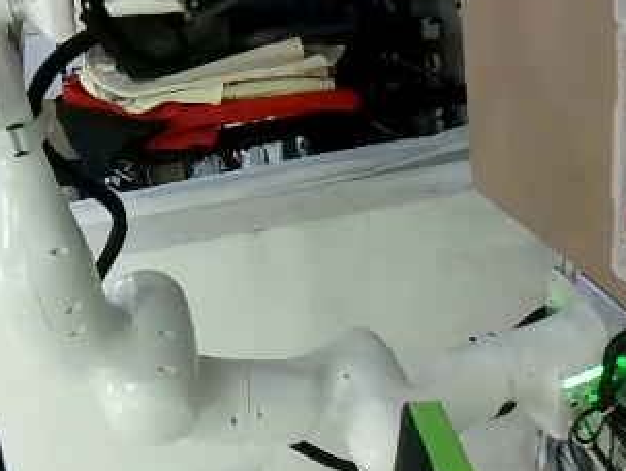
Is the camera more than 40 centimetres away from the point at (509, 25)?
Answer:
Yes.
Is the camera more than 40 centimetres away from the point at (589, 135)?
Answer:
Yes.
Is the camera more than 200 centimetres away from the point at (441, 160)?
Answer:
Yes.
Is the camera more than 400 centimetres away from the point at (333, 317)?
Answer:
No.
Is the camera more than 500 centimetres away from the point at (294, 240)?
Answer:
No.
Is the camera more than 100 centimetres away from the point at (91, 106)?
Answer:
Yes.
